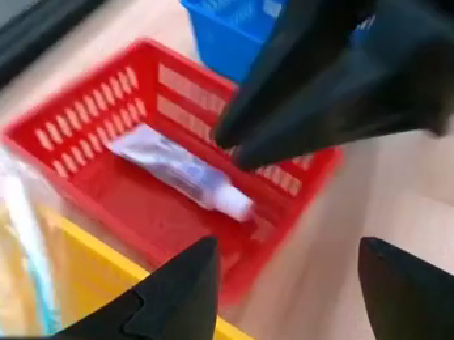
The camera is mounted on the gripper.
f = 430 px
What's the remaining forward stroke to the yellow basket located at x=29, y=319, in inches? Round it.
2 in
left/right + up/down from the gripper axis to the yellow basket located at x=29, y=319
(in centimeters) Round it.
10 cm left, 6 cm down
